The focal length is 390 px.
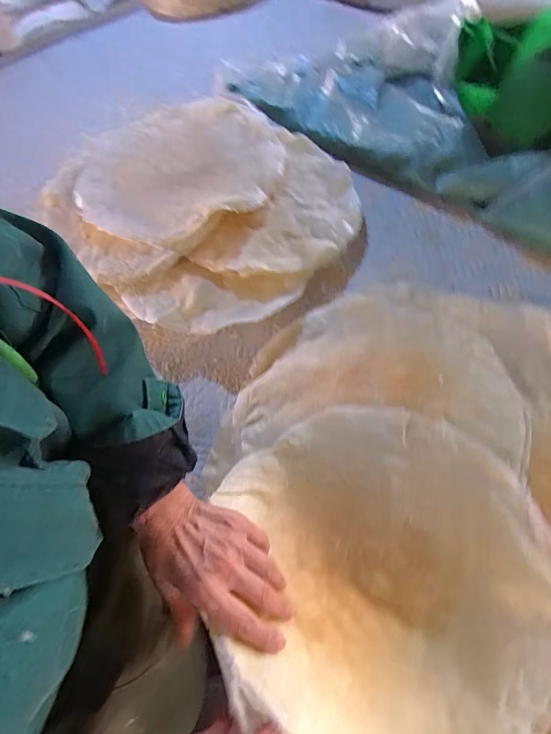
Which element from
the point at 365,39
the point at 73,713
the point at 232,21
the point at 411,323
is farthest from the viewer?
the point at 232,21

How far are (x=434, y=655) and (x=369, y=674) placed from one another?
72mm

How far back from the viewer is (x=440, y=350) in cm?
54.2

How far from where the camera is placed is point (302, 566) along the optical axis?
0.411 m

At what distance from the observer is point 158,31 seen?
1.159 metres

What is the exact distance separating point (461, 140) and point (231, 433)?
67.0cm

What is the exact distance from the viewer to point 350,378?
54.0cm

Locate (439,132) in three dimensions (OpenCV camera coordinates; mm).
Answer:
(316, -450, 741)

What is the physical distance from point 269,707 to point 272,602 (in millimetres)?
73

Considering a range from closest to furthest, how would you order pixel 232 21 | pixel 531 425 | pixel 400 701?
pixel 400 701 < pixel 531 425 < pixel 232 21

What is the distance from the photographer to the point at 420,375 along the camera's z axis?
1.688 feet

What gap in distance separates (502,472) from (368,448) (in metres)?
0.146

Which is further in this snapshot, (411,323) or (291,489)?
(411,323)

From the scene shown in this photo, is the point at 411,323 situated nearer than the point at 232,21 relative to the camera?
Yes

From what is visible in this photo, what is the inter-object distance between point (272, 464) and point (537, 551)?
29.1cm

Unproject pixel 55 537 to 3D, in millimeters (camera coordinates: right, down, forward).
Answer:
(-120, 93, 210)

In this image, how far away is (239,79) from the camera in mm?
957

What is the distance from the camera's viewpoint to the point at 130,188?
2.285ft

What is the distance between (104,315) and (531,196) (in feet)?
2.229

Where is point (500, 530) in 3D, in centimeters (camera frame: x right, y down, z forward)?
(23.2, 16.9, 39.8)

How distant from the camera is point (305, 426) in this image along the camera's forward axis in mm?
503

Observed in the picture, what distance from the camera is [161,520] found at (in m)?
0.336
